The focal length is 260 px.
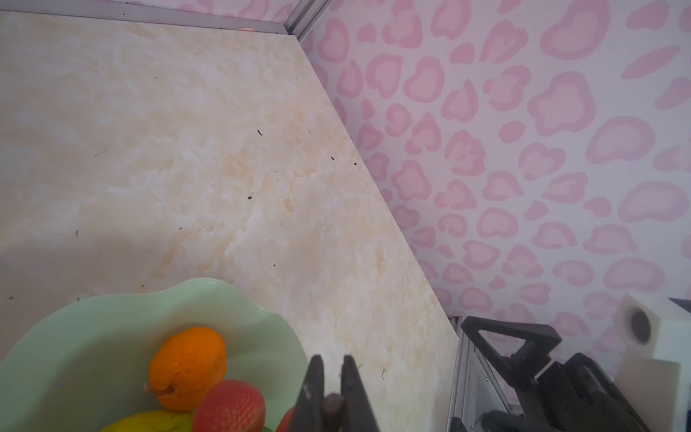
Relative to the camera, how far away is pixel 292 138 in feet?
1.323

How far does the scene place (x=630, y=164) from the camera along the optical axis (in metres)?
0.430

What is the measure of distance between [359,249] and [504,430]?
0.963ft

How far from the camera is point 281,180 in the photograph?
360 mm

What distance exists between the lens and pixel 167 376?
0.541 ft

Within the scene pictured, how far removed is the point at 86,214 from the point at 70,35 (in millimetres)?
161

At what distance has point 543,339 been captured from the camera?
0.247 meters

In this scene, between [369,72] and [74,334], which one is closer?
[74,334]

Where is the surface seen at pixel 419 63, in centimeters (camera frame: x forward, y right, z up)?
(48.9, 13.4, 25.9)

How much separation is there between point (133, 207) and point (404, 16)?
497 mm

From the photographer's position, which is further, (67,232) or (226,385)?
(67,232)

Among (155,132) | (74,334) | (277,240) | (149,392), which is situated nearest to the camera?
(74,334)

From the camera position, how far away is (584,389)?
0.219 metres

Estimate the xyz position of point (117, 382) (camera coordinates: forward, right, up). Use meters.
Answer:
(0.171, -0.159, -0.109)

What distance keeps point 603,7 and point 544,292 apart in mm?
460

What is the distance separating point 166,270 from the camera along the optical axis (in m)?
0.223

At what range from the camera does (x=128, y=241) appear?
209 mm
